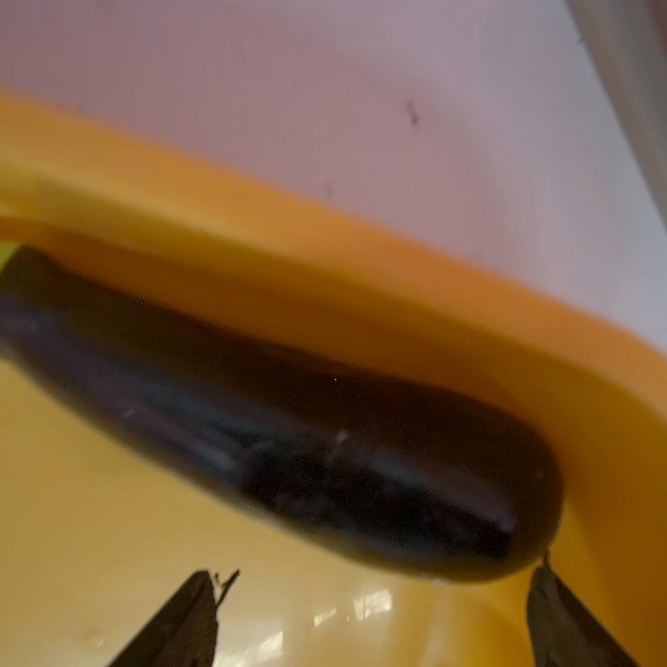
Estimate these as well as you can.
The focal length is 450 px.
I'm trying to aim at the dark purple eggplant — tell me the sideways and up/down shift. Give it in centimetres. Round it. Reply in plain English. 3 cm to the left and 3 cm up in the gripper's frame.
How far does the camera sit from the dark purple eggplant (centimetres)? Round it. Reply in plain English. I'd estimate 9 cm.
